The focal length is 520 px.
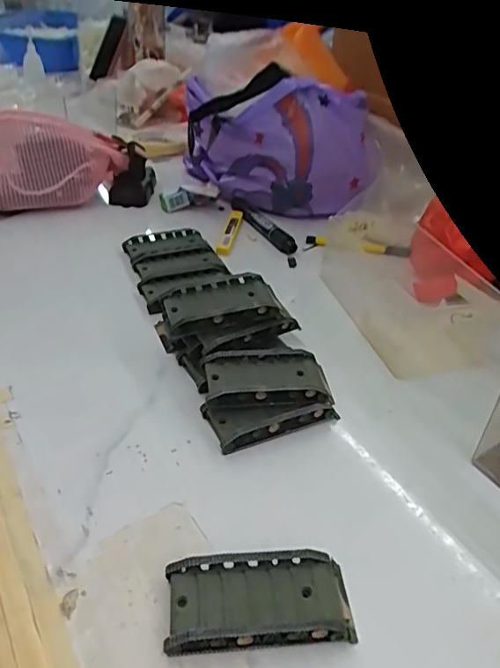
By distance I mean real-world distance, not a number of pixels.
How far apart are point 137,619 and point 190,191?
0.519 m

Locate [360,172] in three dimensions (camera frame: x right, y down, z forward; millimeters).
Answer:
(144, -210, 679)

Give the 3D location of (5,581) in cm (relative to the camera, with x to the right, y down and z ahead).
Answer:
(-12.9, 13.1, 27.6)

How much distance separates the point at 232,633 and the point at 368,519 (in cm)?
11.7

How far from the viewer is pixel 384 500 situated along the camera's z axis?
1.134 feet

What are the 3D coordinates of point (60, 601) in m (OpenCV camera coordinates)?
(-0.101, 0.142, 0.278)

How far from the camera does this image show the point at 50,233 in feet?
2.240

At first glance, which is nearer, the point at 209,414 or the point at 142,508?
the point at 142,508

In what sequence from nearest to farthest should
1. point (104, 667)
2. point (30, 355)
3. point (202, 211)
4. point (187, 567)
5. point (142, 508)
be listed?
point (104, 667) → point (187, 567) → point (142, 508) → point (202, 211) → point (30, 355)

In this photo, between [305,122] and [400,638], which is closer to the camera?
[400,638]

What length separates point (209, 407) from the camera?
37.9 cm

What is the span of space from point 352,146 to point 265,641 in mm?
575

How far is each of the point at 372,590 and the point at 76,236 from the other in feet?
1.879

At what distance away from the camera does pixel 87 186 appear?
66.8cm

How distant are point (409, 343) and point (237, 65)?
0.500 metres

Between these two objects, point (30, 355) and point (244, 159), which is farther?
point (30, 355)

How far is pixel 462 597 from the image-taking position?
0.300m

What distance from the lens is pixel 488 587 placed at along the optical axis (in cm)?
30.6

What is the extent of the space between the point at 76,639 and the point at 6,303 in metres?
0.603

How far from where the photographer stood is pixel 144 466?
1.160ft

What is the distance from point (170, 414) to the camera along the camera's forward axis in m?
0.386

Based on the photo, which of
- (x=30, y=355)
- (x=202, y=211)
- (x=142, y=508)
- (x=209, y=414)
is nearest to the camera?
(x=142, y=508)

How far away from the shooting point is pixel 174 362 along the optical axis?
17.29 inches
